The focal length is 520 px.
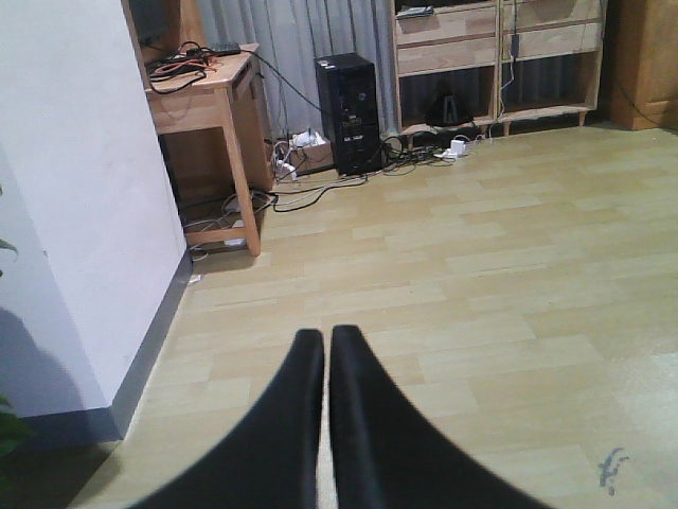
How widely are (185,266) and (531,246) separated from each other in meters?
1.32

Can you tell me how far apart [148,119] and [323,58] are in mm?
1480

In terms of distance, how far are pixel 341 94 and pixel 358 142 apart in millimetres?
275

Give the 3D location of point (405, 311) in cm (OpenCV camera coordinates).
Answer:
(25.4, 25.3, 170.3)

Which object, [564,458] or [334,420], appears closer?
[334,420]

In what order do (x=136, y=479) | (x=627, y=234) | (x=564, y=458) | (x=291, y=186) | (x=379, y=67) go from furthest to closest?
(x=379, y=67) → (x=291, y=186) → (x=627, y=234) → (x=136, y=479) → (x=564, y=458)

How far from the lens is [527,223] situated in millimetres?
2164

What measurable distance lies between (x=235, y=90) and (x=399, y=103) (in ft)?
4.25

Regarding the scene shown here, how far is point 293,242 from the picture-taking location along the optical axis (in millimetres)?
2263

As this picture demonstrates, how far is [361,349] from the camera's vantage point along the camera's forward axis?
10.3 cm

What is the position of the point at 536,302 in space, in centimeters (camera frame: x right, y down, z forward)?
(65.8, 21.8, 166.0)

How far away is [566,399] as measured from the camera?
129.2 centimetres

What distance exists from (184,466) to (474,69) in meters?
2.87

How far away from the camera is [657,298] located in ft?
5.28

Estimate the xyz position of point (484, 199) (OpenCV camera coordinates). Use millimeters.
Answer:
(724, -153, 2417)

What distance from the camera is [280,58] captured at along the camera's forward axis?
333.8 centimetres

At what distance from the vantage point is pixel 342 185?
2.82 metres

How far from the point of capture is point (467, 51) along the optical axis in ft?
9.71

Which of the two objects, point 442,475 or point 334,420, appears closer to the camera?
point 442,475

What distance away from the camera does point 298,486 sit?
63mm

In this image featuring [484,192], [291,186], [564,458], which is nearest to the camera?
[564,458]

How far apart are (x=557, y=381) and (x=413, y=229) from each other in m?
0.99

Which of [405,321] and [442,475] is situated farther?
[405,321]
